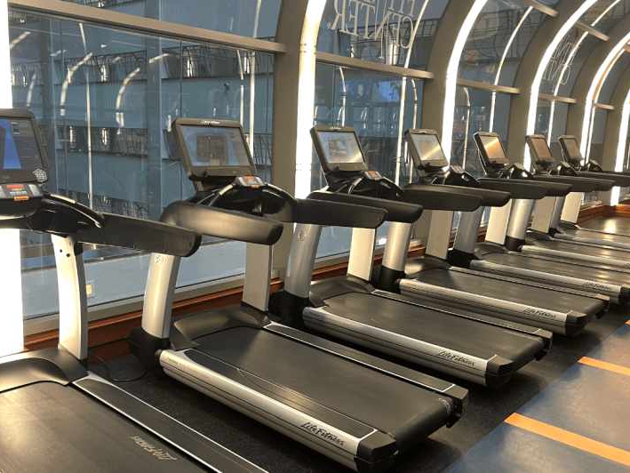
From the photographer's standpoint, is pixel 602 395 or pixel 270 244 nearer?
pixel 270 244

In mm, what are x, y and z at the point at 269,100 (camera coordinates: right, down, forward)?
(-352, -1057, 4587)

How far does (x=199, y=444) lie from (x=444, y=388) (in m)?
1.15

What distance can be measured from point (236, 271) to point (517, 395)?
7.27 ft

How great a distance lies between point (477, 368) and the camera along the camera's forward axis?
3.05 meters

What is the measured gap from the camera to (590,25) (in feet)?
27.5

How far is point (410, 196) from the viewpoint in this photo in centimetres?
447

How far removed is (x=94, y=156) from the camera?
388cm

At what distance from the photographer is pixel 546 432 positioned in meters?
2.76

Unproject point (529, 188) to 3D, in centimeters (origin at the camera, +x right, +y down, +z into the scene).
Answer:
(177, -39, 494)

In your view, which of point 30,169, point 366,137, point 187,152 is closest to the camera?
point 30,169

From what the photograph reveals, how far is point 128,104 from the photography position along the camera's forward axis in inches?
159

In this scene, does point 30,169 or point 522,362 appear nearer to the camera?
point 30,169

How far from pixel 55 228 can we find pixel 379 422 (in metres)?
1.59

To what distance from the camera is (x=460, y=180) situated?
5129 millimetres

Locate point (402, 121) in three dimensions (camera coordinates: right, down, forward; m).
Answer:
(0.92, -1.20, 6.22)

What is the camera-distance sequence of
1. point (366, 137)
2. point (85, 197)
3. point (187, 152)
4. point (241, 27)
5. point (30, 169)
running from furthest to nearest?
1. point (366, 137)
2. point (241, 27)
3. point (85, 197)
4. point (187, 152)
5. point (30, 169)

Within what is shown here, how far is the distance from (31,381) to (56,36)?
2.07 m

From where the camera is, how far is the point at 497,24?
738 cm

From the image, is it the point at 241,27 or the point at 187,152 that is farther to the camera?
the point at 241,27

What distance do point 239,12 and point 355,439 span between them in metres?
4.03

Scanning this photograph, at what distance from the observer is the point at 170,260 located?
2.95 meters

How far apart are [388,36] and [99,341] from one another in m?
3.95
